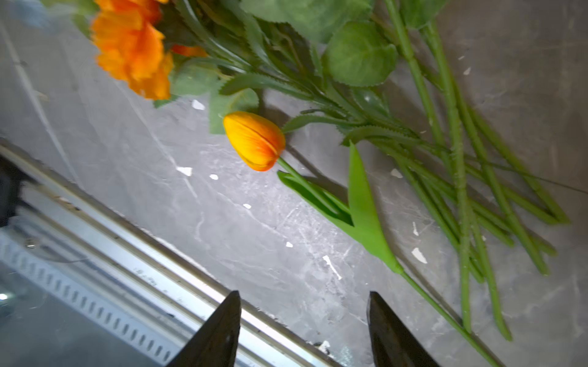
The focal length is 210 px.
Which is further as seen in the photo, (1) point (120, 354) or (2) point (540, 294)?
(1) point (120, 354)

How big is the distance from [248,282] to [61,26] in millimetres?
254

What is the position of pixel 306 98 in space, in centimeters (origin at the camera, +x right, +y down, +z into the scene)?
(0.4, -5.5, 14.1)

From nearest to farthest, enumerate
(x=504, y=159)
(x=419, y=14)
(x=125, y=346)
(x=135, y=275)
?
(x=419, y=14) → (x=504, y=159) → (x=135, y=275) → (x=125, y=346)

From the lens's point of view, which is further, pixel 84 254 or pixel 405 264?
pixel 84 254

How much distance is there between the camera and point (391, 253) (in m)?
0.156

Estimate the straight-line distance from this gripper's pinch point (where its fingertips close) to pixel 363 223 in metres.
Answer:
0.071

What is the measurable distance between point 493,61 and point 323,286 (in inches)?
8.08

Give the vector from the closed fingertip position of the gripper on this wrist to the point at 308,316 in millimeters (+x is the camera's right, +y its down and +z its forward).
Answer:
(7, 72, 109)

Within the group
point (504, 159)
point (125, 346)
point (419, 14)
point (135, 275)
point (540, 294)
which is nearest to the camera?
point (419, 14)

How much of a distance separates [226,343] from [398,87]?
0.172 m

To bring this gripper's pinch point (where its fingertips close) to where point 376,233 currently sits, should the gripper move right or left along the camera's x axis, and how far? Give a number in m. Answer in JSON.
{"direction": "right", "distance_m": 0.053}

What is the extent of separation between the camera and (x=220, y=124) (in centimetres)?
16.3

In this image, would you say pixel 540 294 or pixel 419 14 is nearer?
pixel 419 14

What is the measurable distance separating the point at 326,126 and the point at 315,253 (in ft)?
0.342

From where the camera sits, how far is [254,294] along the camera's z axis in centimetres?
20.6

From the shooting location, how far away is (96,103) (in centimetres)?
17.8

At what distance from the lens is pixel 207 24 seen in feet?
0.412

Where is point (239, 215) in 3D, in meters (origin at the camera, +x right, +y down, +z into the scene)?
(-0.055, 0.026, 0.187)

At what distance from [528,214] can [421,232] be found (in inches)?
3.01

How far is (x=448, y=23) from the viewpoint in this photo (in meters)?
0.136

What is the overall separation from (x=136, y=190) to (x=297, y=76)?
177 millimetres

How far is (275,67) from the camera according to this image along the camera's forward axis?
134 millimetres

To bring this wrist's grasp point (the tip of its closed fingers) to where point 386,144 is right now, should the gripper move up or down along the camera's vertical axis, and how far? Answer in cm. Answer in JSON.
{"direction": "up", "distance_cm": 7.6}

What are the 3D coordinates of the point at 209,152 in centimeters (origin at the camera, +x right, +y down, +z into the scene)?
(-7.7, -2.6, 17.6)

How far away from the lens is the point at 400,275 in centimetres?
18.2

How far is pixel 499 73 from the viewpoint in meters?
0.139
